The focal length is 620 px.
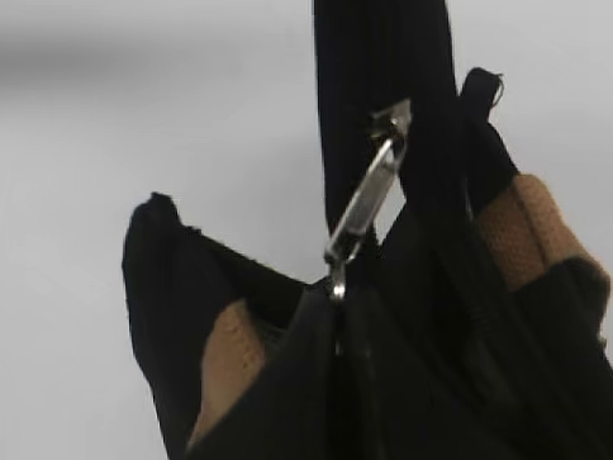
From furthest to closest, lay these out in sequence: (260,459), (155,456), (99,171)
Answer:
1. (99,171)
2. (155,456)
3. (260,459)

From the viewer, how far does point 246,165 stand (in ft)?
1.272

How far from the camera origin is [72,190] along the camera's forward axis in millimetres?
383

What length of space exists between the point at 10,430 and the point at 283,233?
0.167 meters

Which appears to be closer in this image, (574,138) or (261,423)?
(261,423)

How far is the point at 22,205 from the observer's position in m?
0.379

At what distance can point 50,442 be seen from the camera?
0.314 meters

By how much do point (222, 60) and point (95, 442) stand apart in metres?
0.254

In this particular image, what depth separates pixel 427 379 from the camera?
0.087 metres

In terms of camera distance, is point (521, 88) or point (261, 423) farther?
point (521, 88)

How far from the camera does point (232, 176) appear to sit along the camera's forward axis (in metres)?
0.384

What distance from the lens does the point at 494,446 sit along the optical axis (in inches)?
2.80

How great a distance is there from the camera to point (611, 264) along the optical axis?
0.346m

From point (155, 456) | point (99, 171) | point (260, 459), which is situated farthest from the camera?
point (99, 171)

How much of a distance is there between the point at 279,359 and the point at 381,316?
21 mm

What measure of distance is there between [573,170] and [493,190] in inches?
11.23

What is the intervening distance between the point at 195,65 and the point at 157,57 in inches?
1.08

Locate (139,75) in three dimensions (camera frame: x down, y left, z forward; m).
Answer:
(-0.104, 0.112, 0.427)

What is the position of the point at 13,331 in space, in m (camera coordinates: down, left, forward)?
(0.053, 0.153, 0.341)

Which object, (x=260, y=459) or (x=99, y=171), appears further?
(x=99, y=171)

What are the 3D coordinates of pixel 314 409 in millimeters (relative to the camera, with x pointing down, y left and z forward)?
(23, -1, 80)

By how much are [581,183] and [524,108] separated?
0.213 ft

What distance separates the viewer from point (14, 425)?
12.52 inches
